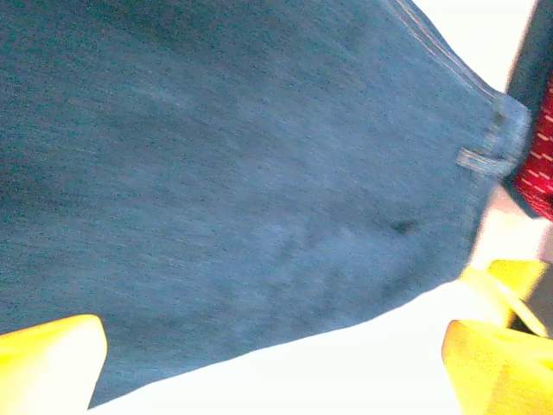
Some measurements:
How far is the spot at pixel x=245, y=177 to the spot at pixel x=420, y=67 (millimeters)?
Around 151 mm, point to point.
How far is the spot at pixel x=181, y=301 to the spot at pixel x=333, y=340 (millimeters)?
Around 140 mm, point to point.
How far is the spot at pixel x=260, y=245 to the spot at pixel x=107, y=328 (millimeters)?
Around 88 mm, point to point.
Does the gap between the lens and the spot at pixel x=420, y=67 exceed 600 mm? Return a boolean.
False
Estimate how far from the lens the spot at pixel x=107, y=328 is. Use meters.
Somewhere near 0.155 m.
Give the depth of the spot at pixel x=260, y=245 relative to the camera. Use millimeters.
It's roughly 198 mm from the lens.
